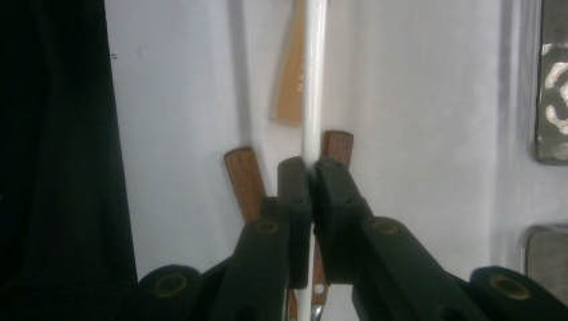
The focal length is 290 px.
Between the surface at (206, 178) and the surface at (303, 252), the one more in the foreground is the surface at (303, 252).
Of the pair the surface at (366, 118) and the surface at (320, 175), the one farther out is the surface at (366, 118).
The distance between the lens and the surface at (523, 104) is 0.180 m.
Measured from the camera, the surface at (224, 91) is 0.156 m away.
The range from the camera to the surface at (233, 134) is 0.159 m.
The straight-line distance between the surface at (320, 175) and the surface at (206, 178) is 0.092 m.
